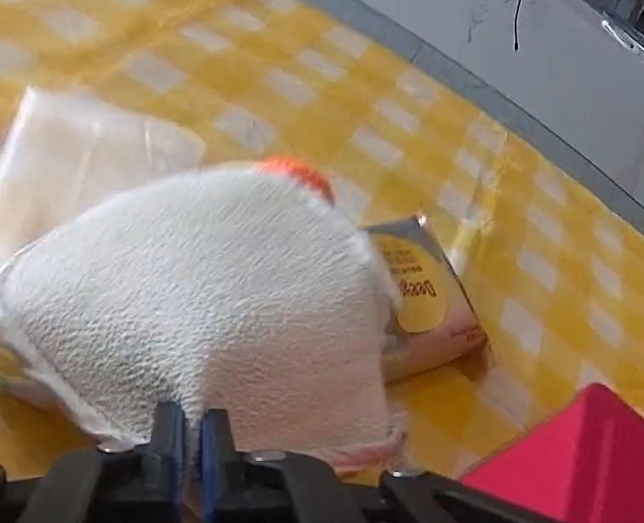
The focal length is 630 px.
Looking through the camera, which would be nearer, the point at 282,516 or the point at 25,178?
the point at 282,516

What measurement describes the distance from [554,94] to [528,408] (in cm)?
143.8

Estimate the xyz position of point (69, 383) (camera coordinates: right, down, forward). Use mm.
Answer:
(-64, 32, 153)

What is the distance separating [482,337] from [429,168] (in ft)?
0.486

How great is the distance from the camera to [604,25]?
1493mm

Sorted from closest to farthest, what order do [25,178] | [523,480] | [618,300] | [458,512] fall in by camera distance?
1. [458,512]
2. [523,480]
3. [25,178]
4. [618,300]

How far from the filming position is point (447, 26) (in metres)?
1.565

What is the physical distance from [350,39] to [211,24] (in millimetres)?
124

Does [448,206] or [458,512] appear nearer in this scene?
[458,512]

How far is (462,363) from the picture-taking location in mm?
312

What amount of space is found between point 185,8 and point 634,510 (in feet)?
1.304

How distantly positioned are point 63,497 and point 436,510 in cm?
4.9

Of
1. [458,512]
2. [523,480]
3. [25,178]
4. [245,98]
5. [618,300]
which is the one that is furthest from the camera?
[618,300]

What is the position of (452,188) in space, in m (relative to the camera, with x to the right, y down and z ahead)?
(0.084, -0.046, 0.404)

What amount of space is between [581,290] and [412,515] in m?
0.368

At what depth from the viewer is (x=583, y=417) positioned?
151mm

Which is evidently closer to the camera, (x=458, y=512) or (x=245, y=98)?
(x=458, y=512)

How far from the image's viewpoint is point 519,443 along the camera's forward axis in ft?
0.558

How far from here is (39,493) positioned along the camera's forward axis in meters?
0.075

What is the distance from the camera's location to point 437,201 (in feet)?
1.271

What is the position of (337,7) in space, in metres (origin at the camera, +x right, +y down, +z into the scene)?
(0.057, -0.634, 1.524)

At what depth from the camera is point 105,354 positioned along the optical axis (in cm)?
15.4

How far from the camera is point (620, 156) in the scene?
1.581 meters
